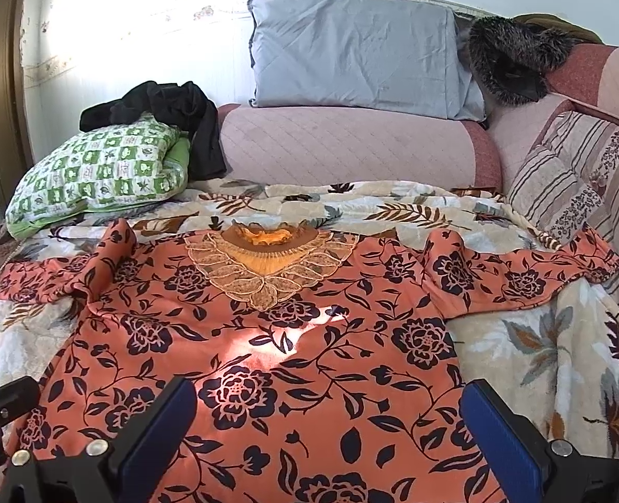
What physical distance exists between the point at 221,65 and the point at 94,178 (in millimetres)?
533

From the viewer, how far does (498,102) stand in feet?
2.481

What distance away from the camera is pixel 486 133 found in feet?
2.419

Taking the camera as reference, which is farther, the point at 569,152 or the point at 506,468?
the point at 569,152

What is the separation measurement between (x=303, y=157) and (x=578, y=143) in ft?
2.133

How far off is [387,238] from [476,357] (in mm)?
251

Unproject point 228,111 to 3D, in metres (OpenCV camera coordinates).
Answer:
(-0.217, -0.380, 0.783)

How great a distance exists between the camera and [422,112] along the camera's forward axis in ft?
2.452

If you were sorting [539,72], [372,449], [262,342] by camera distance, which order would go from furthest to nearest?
[539,72], [262,342], [372,449]

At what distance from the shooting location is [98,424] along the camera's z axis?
225 millimetres

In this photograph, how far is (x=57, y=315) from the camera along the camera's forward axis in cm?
36.1

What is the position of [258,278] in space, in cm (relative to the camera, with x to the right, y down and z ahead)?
(-7.1, 3.8, 44.3)

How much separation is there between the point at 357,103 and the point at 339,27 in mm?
231

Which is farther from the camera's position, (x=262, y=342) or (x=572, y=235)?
(x=572, y=235)

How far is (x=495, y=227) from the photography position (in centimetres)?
56.8

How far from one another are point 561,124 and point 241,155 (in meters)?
0.785

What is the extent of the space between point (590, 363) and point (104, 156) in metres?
0.913

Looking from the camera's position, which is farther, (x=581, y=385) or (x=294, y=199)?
(x=294, y=199)

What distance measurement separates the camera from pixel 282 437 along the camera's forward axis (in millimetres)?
233

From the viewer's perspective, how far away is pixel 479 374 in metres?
0.287

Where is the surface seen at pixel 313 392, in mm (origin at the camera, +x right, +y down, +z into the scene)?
(3, 128, 271)

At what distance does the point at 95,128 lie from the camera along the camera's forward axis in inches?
24.86

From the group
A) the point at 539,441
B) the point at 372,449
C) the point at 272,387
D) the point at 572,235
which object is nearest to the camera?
the point at 539,441
